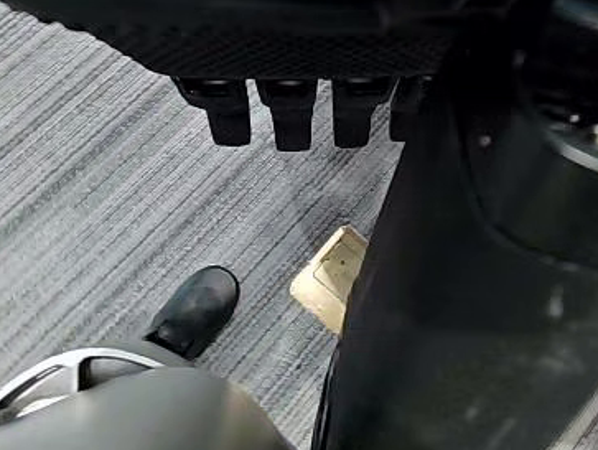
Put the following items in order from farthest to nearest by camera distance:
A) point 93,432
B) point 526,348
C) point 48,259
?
point 48,259 > point 93,432 > point 526,348

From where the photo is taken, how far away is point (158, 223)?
0.592 meters

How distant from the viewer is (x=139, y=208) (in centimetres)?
59.4

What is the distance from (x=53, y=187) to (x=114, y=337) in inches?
7.35

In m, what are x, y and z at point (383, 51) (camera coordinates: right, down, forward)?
(0.012, -0.024, 0.069)

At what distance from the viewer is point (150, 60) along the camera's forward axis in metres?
0.077

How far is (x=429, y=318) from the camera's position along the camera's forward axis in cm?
5.7

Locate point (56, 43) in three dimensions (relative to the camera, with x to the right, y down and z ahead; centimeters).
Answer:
(-29.4, -22.0, 61.9)

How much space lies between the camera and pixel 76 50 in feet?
2.032

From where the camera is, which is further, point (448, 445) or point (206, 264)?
point (206, 264)

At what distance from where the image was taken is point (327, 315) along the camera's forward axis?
58.7 centimetres

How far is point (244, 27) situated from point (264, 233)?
0.540 meters

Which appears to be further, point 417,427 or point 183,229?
point 183,229

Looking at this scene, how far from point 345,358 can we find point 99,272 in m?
0.556

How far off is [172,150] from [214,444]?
536 millimetres

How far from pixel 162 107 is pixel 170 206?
0.124m

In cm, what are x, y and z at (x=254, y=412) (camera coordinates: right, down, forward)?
(-1.3, 5.4, 14.6)

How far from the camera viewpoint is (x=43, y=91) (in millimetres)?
608

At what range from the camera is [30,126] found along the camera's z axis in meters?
0.600

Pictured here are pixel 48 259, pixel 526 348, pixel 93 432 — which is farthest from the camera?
pixel 48 259

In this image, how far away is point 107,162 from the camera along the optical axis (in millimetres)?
599

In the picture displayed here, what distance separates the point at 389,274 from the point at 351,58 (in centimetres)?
3.2
